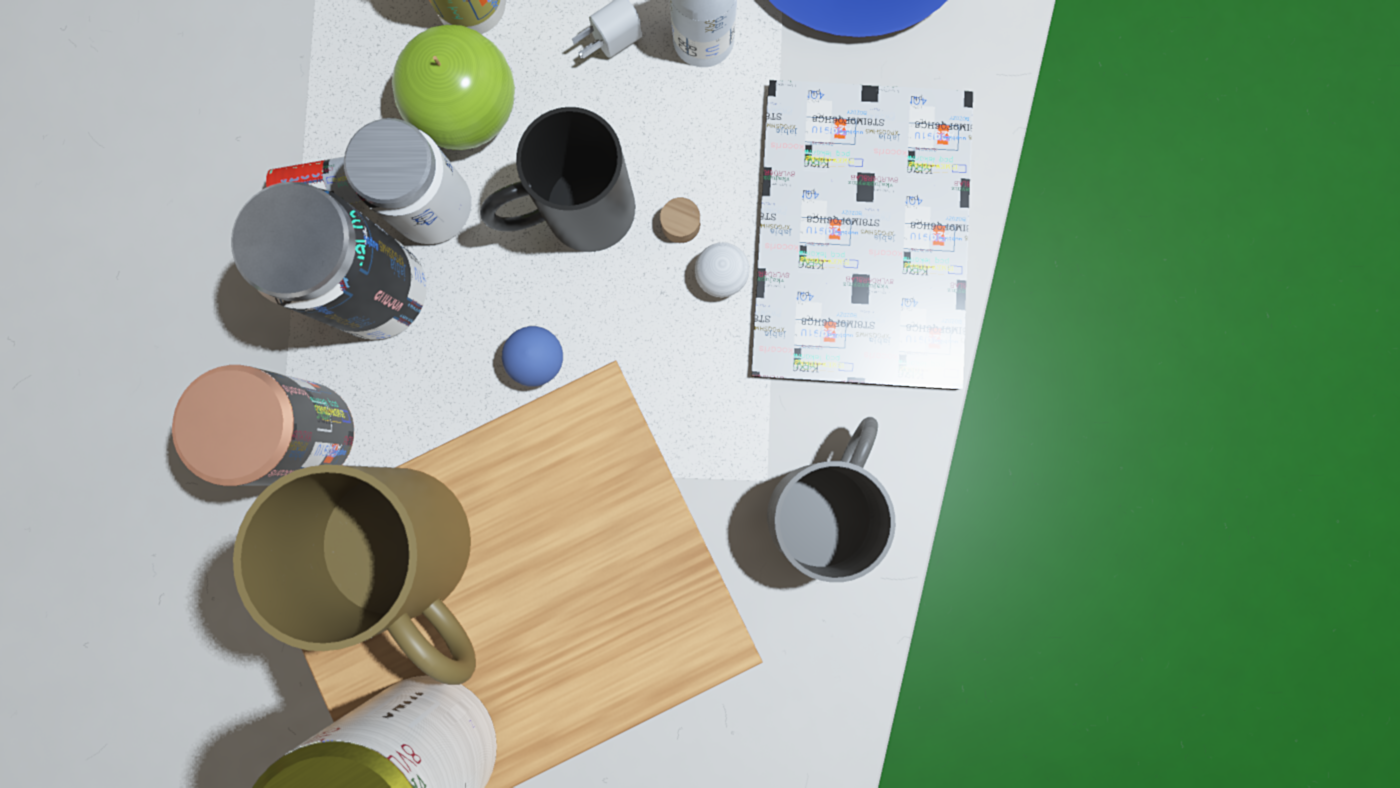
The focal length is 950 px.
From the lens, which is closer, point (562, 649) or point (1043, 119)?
point (562, 649)

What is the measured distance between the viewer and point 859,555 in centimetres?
65.1

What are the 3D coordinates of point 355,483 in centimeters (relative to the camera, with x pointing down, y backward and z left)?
(4.2, -45.3, 16.3)

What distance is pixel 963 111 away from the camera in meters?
0.693

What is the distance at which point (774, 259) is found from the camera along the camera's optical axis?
2.245ft

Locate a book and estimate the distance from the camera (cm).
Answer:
(864, 235), 68.5 cm

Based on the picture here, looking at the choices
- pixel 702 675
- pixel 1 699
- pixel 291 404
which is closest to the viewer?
pixel 702 675

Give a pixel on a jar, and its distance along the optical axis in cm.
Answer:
(327, 261), 54.5 cm

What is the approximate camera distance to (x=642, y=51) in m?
0.710

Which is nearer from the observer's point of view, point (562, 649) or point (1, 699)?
point (562, 649)

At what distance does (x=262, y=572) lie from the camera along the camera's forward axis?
0.391 m

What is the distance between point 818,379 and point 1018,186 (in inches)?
38.45

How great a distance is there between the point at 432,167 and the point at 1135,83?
51.16 inches

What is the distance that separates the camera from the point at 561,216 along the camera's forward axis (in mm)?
605

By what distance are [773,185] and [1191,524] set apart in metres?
1.088

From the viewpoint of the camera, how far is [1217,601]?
4.724 ft

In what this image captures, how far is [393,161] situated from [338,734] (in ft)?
1.235

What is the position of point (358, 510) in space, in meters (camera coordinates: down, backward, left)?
(0.056, -0.457, 0.163)

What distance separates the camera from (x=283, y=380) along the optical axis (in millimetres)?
599
